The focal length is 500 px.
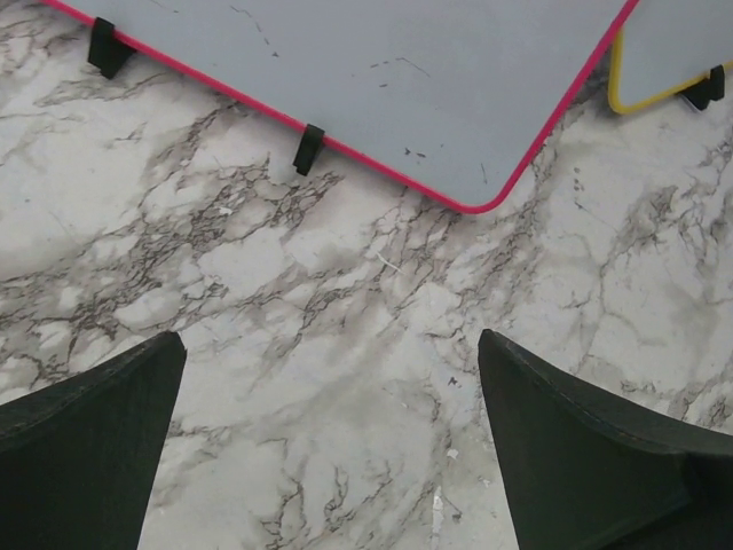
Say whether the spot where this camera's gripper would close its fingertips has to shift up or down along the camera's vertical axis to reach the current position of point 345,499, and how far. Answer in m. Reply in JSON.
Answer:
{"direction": "down", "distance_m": 0.114}

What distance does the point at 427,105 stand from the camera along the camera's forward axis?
1.091ft

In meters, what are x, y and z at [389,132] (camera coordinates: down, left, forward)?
(-0.099, -0.016, 0.344)

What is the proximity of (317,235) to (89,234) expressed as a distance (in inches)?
5.89

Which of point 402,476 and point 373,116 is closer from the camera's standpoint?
point 402,476

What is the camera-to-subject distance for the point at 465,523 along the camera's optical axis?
306 mm

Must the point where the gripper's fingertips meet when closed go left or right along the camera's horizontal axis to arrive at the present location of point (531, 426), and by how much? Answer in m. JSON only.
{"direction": "right", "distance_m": 0.047}

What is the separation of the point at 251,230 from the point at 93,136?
0.424 feet

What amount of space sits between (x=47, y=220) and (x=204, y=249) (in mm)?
100

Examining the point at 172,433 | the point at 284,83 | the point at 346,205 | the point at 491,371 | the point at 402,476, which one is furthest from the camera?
the point at 346,205

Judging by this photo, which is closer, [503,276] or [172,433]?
[172,433]

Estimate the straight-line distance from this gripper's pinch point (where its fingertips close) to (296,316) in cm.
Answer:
18.3

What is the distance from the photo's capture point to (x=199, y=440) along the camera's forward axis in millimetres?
287

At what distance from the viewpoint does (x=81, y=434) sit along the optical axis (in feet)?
0.299

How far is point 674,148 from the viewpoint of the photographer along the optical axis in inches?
18.55

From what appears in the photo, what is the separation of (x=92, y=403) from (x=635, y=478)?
0.310ft

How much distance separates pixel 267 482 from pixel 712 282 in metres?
0.394

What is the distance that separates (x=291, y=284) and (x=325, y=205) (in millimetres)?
67

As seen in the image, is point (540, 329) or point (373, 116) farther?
point (540, 329)

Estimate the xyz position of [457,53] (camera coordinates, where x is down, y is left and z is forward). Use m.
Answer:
(-0.140, -0.057, 0.315)

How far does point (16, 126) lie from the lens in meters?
0.330

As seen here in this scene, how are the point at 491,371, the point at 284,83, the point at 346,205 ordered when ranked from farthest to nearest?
the point at 346,205
the point at 284,83
the point at 491,371

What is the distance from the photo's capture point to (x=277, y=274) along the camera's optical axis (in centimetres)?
33.5

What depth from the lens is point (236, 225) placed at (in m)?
0.341

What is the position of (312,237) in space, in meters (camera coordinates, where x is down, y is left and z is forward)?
(-0.026, 0.039, 0.351)

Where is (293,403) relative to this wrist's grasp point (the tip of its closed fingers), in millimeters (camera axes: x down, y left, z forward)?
(60, 34, 159)

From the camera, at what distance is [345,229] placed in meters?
0.359
